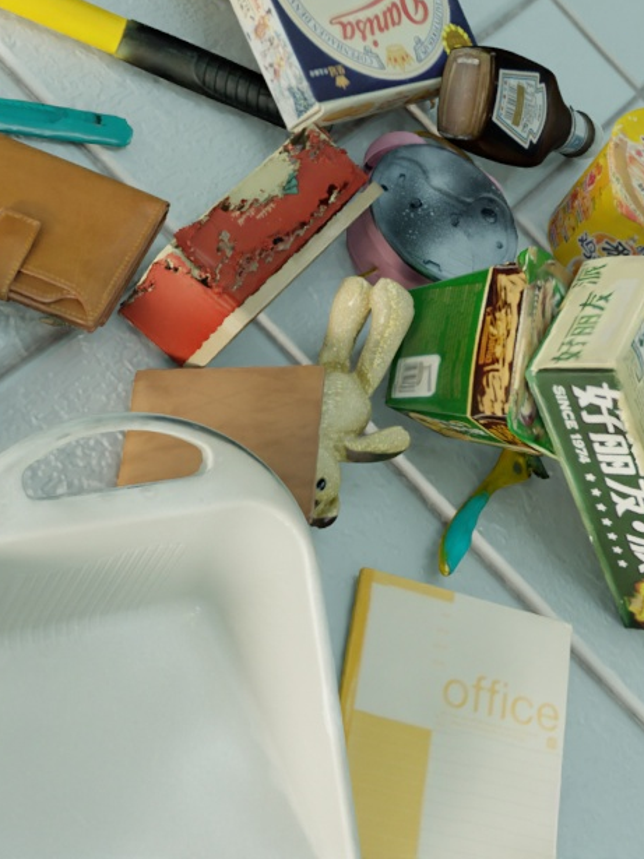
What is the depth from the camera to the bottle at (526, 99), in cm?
98.4
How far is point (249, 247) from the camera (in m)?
0.75
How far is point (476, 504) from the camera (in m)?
0.82
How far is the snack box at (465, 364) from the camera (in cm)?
81.5
